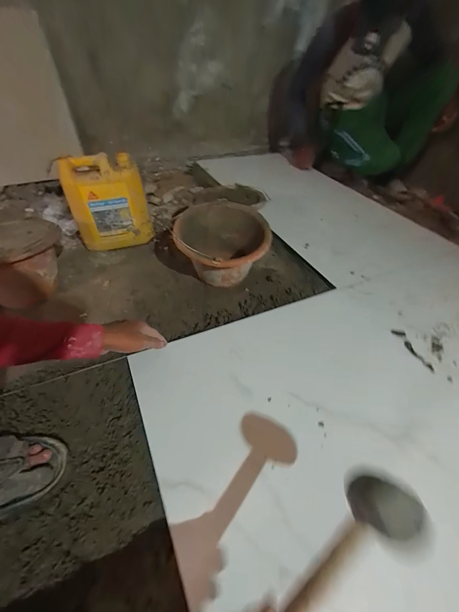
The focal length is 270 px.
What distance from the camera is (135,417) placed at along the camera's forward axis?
0.515 metres

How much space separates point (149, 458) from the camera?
0.465 m

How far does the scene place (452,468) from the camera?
465 mm

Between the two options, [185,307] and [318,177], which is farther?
[318,177]

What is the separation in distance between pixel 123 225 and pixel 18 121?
3.960 feet

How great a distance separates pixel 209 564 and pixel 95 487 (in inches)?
8.10

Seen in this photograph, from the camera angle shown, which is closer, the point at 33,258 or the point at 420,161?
the point at 33,258

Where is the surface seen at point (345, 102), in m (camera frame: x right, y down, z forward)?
(0.570, -0.999, 1.347)

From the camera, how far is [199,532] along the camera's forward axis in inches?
15.53

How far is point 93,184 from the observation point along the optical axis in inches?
32.45

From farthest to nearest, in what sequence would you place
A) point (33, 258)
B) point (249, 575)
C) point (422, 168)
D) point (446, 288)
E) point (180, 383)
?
point (422, 168)
point (446, 288)
point (33, 258)
point (180, 383)
point (249, 575)

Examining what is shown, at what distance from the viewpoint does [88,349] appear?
446mm

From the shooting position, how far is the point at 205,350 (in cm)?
62.3

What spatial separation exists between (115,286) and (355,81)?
1332 millimetres

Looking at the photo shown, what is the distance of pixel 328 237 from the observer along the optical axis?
1206mm

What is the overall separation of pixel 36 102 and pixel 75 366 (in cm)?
156.2

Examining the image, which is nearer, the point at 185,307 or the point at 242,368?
the point at 242,368

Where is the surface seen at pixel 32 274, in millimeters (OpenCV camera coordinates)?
(-489, -79, 679)

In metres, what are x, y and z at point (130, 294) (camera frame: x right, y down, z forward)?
(-0.289, -0.034, 0.799)

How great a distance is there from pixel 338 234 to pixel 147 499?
114.8cm

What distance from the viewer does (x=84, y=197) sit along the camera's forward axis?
0.834 m

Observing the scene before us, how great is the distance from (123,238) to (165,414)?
672 mm

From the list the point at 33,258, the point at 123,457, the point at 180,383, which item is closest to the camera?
the point at 123,457
